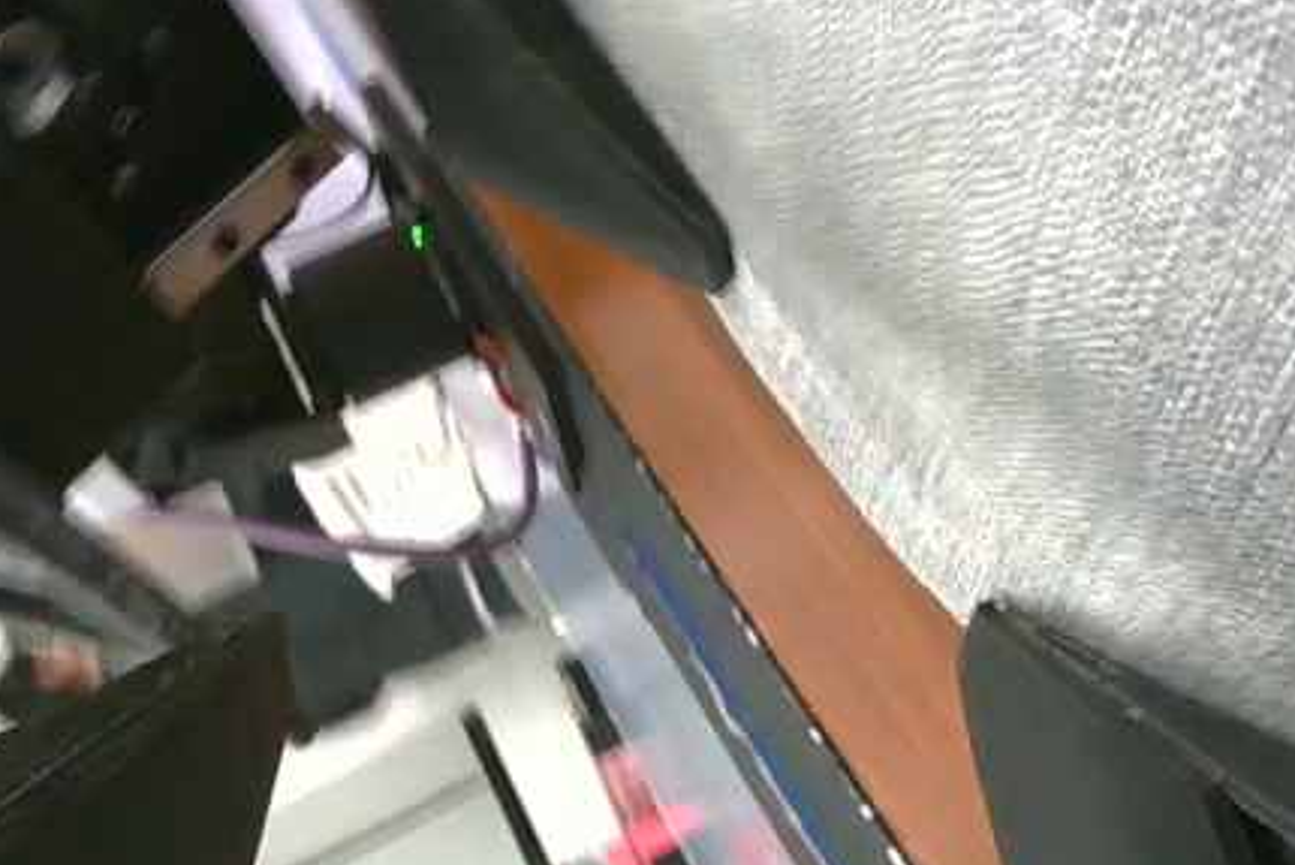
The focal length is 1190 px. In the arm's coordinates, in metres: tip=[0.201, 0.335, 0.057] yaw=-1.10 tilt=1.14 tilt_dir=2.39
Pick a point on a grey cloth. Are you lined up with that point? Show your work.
Grey cloth: at (1112, 91)
Where the gripper would land, going straight down: (899, 495)
Error right in the image ≈ -0.001 m
Error up in the image ≈ 0.078 m
Image right, in the arm's axes = (cos(yaw), sin(yaw)) = (cos(-1.10), sin(-1.10)) = (0.454, -0.891)
Image up, in the arm's axes = (-sin(yaw), cos(yaw)) = (0.891, 0.454)
Move = error right * image right + error up * image up = -0.001 * (0.454, -0.891) + 0.078 * (0.891, 0.454) = (0.069, 0.036) m
Goal = tip + move = (0.201, 0.335) + (0.069, 0.036) = (0.270, 0.371) m
Distance to move = sqrt(0.069^2 + 0.036^2) = 0.078 m
Lined up (within 0.02 m)? 0.078 >= 0.02, so no
